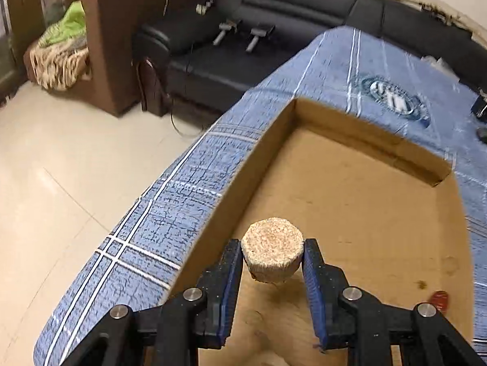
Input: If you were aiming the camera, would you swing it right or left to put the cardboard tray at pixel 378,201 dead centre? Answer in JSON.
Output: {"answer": "right"}
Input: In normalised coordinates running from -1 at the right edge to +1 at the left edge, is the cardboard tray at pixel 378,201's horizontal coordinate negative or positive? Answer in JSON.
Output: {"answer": "negative"}
